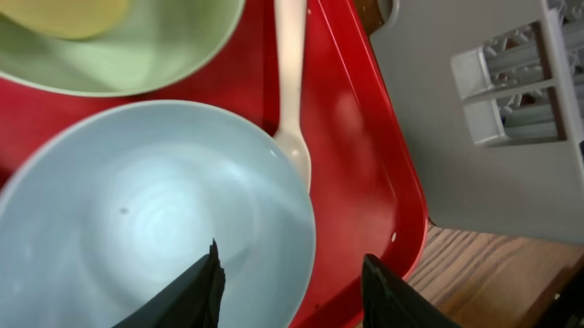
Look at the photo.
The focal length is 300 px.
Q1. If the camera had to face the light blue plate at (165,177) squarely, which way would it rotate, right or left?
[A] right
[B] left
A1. [B]

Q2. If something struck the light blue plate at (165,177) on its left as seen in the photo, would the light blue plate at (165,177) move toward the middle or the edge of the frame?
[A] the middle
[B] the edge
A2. [A]

